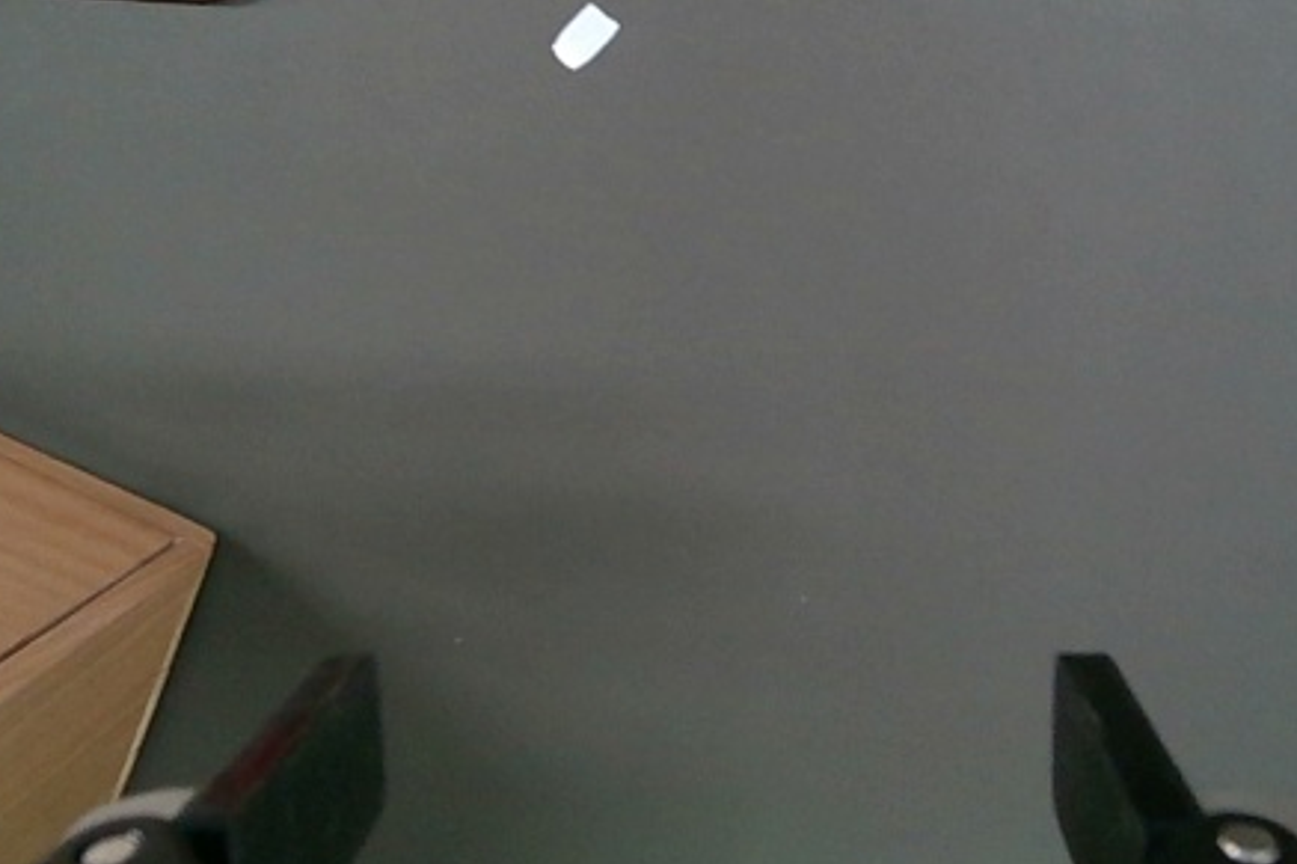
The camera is 52.9cm above the table.
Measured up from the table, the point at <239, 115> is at 0.0cm.
